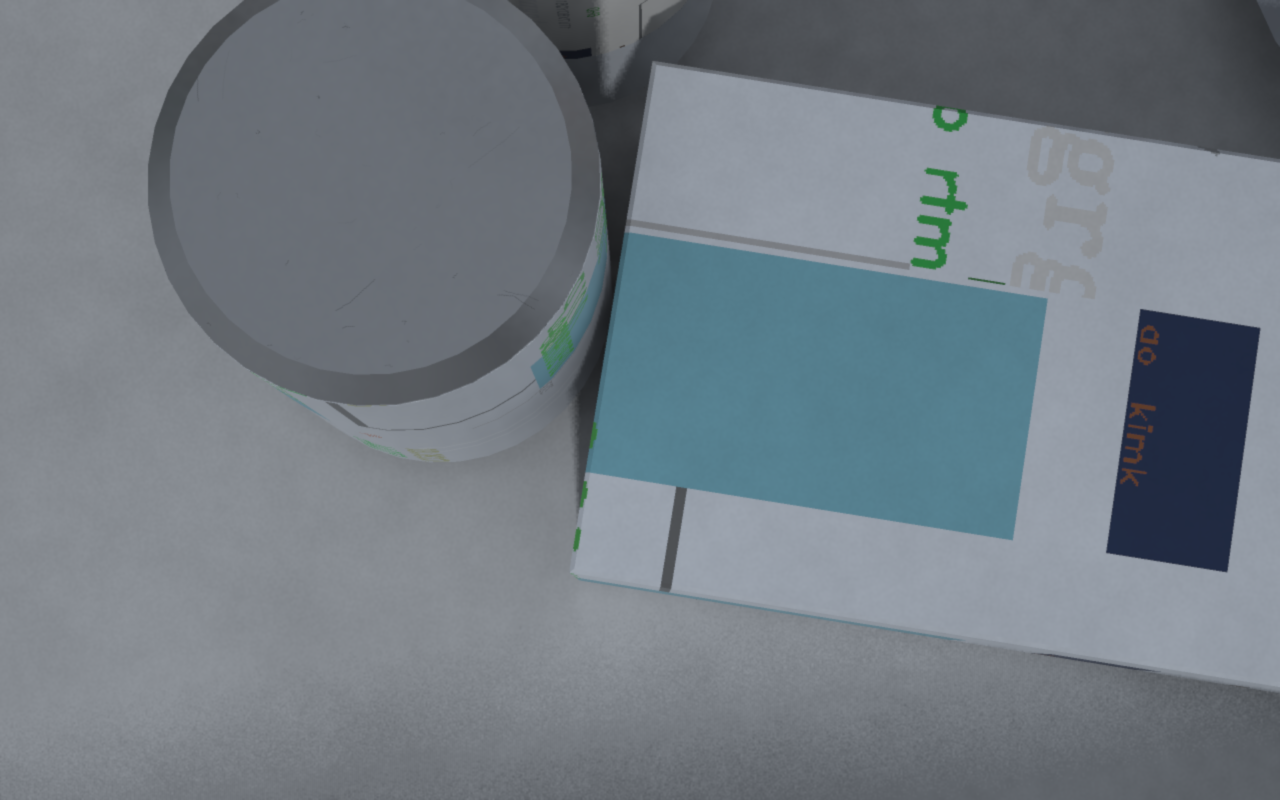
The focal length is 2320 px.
Straight-line distance, the can at pixel (389, 216) to point (944, 314) (centimetres)? No need to be exact.
~10 centimeters
Q: distance between point (1091, 218) and point (890, 112) (centimetres)? No need to be exact.
~4 centimeters
Is it point (691, 440) or the can at pixel (389, 216) that's farther from the camera?
point (691, 440)
Distance, point (702, 237) to point (1212, 582) (centimetres)? No need to be exact.
~10 centimeters
At what distance from the camera does point (890, 112) appear (centimetres)? No need to be exact.
~39 centimeters
